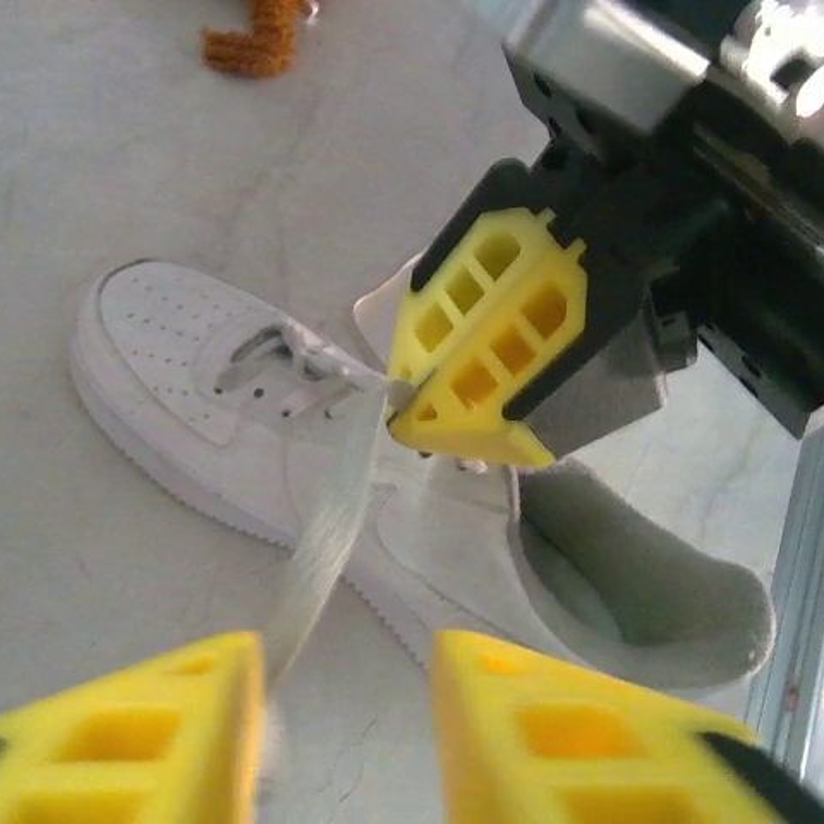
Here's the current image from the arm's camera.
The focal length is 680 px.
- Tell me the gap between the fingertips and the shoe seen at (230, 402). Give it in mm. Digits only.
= 162
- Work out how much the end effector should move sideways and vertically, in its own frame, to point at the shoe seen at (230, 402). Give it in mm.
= 40 left, 31 down
